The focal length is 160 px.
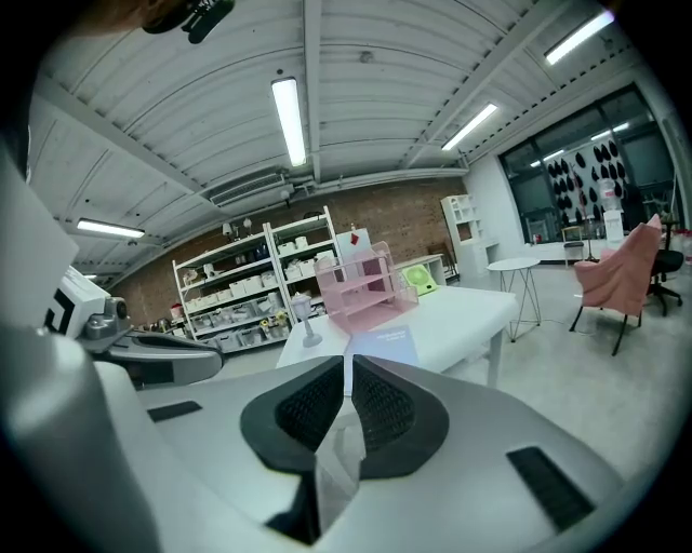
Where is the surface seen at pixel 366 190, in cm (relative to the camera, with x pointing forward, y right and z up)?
(320.6, 47.5, 181.5)

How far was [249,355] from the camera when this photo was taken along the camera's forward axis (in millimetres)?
2408

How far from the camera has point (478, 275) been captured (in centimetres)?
286.0

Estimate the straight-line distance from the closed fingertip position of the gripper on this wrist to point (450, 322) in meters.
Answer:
0.449

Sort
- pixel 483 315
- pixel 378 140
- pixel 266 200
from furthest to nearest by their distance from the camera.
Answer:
pixel 266 200 → pixel 378 140 → pixel 483 315

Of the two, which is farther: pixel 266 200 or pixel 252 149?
pixel 266 200

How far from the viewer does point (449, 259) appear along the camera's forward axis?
132.79 inches

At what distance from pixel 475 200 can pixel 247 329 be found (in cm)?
575.7

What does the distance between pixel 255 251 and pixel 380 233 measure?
2384mm

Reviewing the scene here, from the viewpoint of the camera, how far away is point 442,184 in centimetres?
336.4

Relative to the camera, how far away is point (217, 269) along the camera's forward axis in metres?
2.827

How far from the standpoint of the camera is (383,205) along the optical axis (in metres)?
3.250

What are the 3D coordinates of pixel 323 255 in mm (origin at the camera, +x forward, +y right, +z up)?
(2511, -310, 319)

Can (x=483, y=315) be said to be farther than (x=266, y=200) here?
No

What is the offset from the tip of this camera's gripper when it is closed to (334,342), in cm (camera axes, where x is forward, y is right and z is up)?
(41.1, -2.3, -17.1)

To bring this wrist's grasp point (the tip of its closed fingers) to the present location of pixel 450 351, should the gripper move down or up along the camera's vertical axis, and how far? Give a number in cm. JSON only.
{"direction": "down", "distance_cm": 12.4}

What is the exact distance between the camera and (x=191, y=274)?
2.275 metres

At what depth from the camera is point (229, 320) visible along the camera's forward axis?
93.39 inches

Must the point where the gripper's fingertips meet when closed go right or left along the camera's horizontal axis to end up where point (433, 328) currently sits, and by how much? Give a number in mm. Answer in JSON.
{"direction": "right", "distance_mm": 261}

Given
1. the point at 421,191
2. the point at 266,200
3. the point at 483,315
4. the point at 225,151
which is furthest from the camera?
the point at 421,191

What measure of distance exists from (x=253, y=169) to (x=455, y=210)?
4050 millimetres

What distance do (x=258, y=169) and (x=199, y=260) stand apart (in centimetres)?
189.7

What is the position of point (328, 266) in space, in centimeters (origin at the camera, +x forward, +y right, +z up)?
(53.9, -5.2, 3.2)

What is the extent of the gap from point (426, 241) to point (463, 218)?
42.36 inches

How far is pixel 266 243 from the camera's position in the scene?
2.654 metres

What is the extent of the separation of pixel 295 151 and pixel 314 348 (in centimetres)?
210.9

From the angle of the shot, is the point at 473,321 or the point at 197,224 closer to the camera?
the point at 473,321
